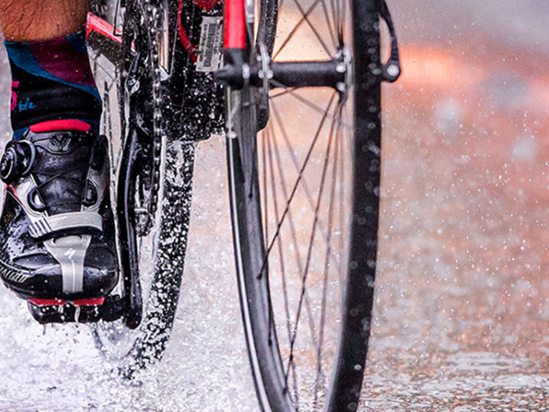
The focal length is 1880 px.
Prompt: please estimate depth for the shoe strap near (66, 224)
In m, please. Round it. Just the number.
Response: 1.7

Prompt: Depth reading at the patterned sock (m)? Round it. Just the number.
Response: 1.7

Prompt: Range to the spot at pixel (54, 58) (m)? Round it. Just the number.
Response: 1.7

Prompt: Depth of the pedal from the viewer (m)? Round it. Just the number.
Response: 1.7

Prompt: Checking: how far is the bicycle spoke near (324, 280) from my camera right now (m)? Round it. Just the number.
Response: 1.6

